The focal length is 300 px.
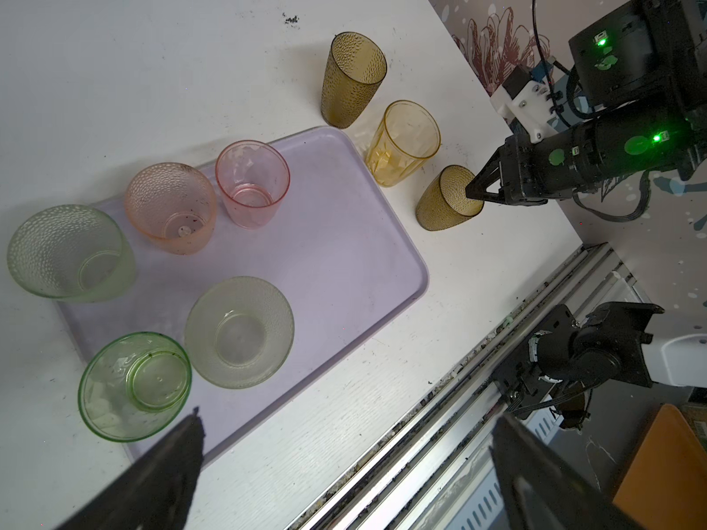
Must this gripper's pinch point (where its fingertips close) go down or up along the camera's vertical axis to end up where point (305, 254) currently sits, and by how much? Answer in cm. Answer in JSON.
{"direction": "up", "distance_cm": 6.2}

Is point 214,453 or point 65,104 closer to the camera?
point 214,453

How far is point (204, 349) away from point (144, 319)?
136 millimetres

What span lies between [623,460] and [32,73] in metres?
0.926

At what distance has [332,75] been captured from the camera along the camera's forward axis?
1.221ft

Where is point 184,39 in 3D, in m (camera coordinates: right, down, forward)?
(-0.235, -0.292, 0.402)

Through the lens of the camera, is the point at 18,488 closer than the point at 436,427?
Yes

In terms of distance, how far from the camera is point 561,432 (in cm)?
44.8

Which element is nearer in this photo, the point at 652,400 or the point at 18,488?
the point at 18,488

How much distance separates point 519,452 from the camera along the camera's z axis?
8.3 centimetres

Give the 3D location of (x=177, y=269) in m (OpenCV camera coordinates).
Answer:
(-0.194, 0.004, 0.325)

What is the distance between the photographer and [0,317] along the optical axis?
0.266 m

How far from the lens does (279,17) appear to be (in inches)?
18.55

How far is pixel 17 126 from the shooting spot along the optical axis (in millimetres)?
308

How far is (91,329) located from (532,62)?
31.26 inches

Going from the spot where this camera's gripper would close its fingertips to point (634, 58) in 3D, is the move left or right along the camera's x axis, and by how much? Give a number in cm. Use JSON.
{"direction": "right", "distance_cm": 20.7}

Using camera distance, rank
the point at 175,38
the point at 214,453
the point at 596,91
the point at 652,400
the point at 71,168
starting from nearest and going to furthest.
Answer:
the point at 596,91, the point at 214,453, the point at 71,168, the point at 175,38, the point at 652,400

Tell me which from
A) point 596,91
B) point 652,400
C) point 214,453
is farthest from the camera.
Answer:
point 652,400

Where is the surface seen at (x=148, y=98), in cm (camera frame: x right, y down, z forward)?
(-25.7, -19.5, 36.4)

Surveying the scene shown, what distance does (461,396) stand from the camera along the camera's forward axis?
411mm

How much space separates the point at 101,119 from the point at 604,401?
2.625 feet

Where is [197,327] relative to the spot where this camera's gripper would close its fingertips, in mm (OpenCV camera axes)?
(-112, -6, 123)

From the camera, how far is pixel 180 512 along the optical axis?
83mm

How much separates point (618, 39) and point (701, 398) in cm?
66.8

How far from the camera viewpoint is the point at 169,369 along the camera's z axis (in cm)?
29.6

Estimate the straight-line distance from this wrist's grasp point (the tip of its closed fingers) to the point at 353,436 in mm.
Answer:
287

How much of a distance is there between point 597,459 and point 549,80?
497mm
